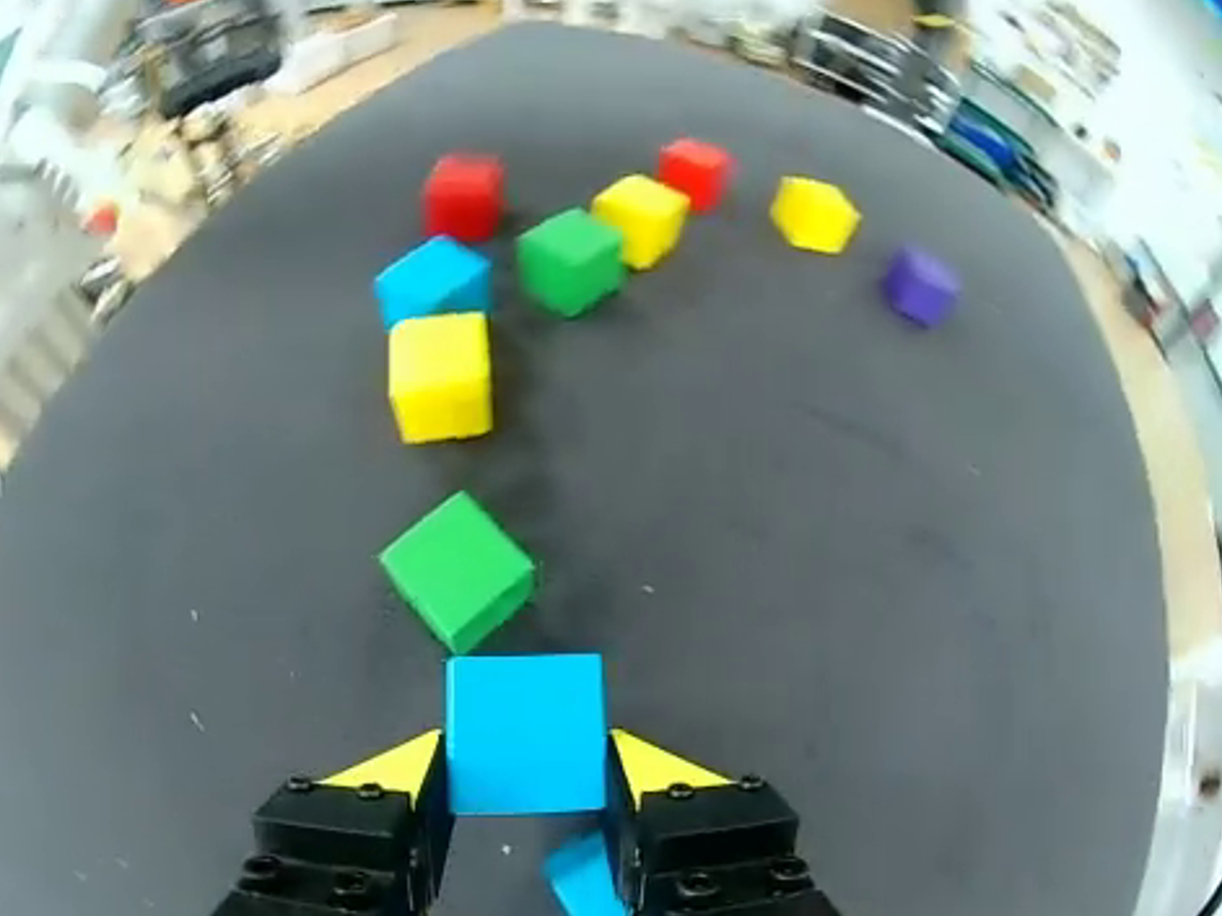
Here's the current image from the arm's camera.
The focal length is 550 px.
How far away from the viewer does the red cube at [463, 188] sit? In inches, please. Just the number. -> 8.1
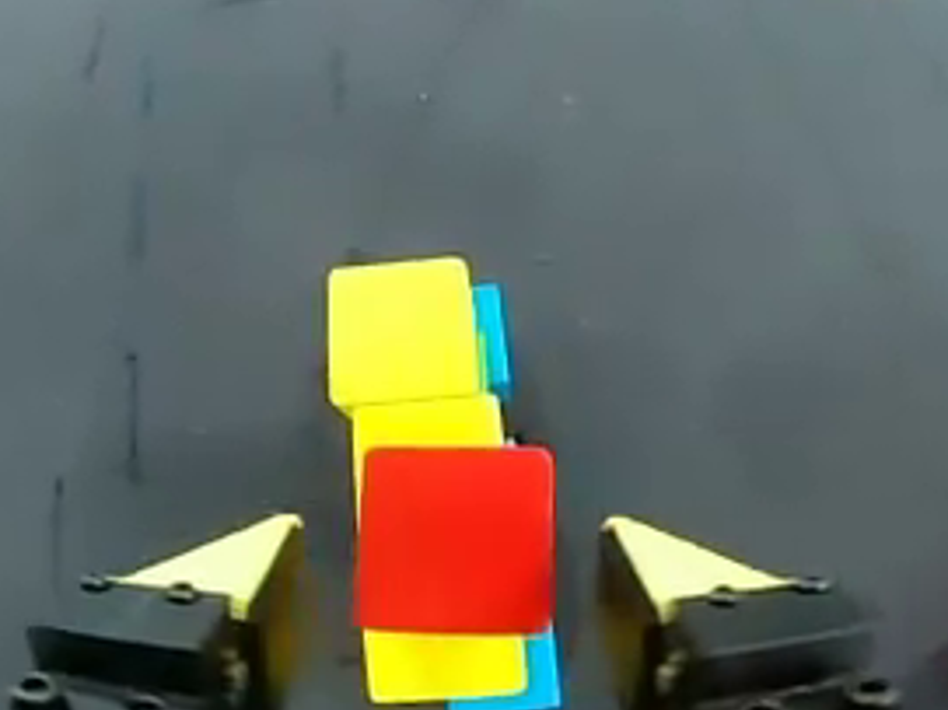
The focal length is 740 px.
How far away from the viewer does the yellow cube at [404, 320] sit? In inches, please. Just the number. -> 6.0
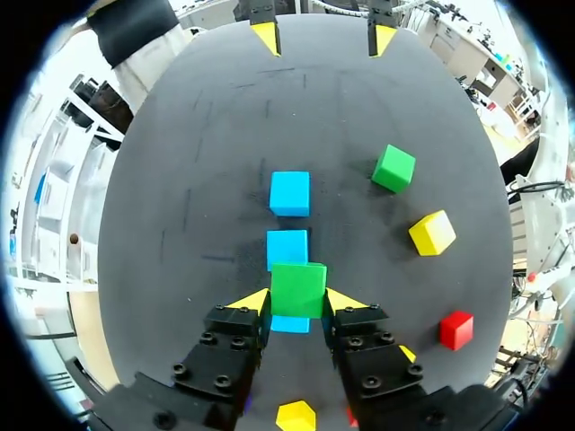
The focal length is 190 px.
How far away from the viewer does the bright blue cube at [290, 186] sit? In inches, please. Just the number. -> 5.8
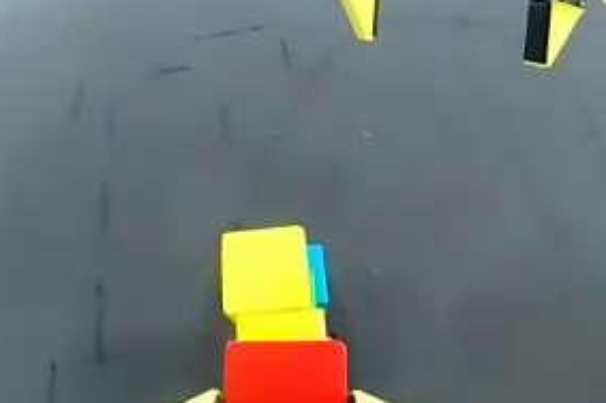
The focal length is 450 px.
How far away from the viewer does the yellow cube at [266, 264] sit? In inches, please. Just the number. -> 6.2
